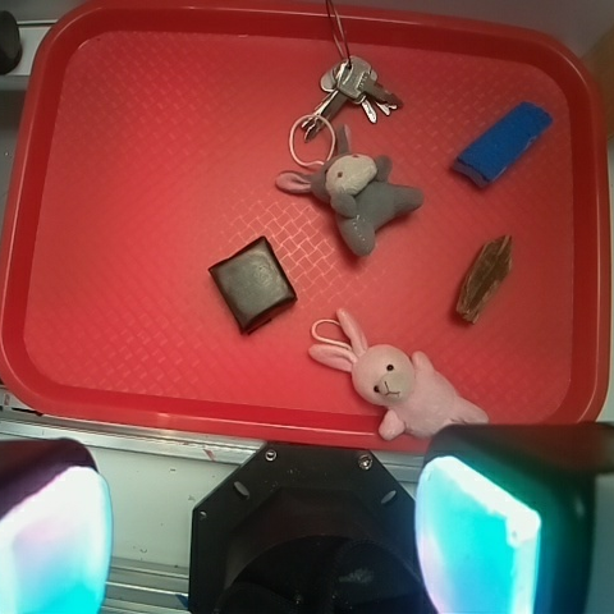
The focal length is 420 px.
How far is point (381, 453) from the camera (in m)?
0.268
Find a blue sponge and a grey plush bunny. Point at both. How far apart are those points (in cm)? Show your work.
Blue sponge: pixel (503, 143), depth ≈ 27.7 cm
Grey plush bunny: pixel (363, 192), depth ≈ 26.1 cm
Gap across the image ≈ 11.0 cm
Depth gap = 27.7 - 26.1 = 1.6 cm
Total distance = sqrt(gap across the image^2 + depth gap^2) = sqrt(11.0^2 + 1.6^2) = 11.1 cm
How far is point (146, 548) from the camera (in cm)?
27.7
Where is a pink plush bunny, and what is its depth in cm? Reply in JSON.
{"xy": [399, 380], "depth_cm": 25.1}
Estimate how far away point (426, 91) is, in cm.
30.0
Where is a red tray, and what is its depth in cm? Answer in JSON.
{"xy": [115, 192], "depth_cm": 30.0}
